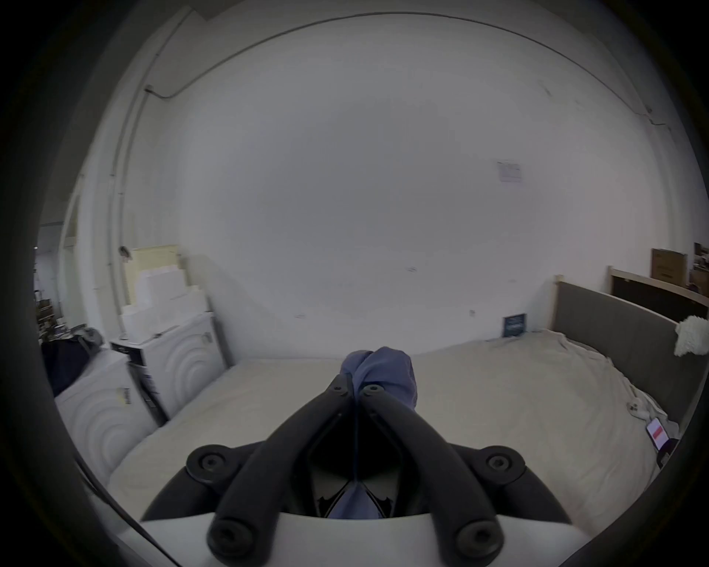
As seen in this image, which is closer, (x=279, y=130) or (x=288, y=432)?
(x=288, y=432)

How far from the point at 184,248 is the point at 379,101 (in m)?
1.64

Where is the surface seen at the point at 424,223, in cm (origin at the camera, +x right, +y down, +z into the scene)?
(35.1, -30.8, 100.4)

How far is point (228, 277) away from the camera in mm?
1196

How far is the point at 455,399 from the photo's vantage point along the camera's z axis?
65.7 centimetres

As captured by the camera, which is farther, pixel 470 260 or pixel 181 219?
pixel 181 219

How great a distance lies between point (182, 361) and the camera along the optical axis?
823 mm

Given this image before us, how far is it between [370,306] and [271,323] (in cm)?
62.0

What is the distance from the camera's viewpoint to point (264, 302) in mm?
1191

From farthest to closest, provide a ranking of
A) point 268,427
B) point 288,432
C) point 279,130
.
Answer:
point 279,130 → point 268,427 → point 288,432

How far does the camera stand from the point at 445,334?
3.577 feet

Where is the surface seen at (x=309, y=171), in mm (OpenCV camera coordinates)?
(-250, -615, 1015)

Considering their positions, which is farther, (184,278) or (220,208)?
(220,208)

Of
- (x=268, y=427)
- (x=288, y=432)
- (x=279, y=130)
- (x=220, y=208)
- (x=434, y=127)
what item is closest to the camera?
(x=288, y=432)

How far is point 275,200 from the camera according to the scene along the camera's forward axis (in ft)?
3.50

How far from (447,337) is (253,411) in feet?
3.44

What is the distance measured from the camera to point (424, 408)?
0.65 m

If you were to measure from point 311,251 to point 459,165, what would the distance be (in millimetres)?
938

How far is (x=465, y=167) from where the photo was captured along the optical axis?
91.5 centimetres

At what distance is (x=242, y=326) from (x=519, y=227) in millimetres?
1823

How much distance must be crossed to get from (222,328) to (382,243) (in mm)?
1227

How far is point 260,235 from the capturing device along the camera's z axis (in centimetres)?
111.7

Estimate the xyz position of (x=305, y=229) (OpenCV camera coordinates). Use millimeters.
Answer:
(-267, -293, 1081)
